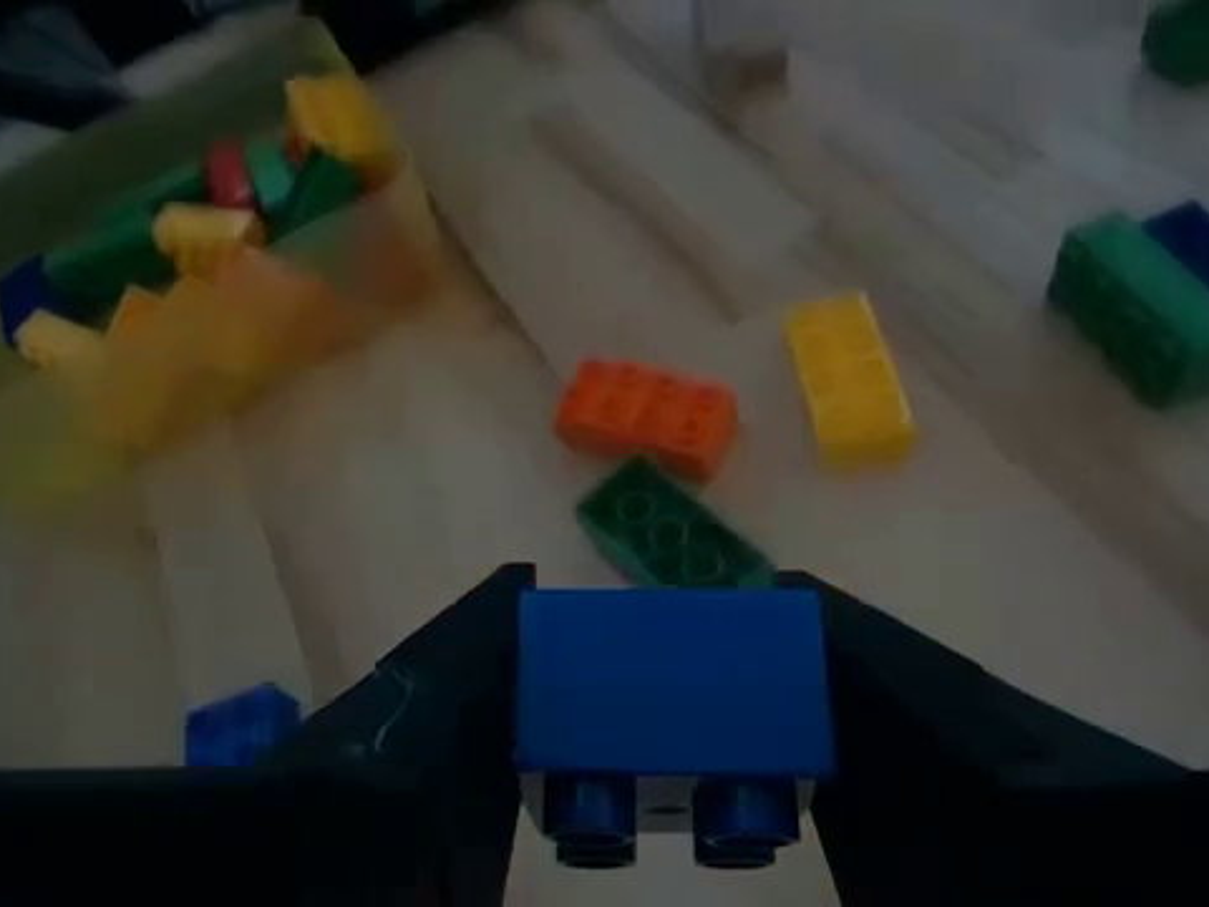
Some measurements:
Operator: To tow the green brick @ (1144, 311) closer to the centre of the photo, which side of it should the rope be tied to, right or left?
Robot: left
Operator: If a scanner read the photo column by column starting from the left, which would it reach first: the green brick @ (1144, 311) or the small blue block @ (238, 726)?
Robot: the small blue block
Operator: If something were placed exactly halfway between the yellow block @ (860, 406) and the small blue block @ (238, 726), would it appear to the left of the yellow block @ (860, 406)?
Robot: yes
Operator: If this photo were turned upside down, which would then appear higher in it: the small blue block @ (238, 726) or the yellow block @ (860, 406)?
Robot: the small blue block
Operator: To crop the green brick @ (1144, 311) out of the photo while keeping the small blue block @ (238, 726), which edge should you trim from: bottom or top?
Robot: top
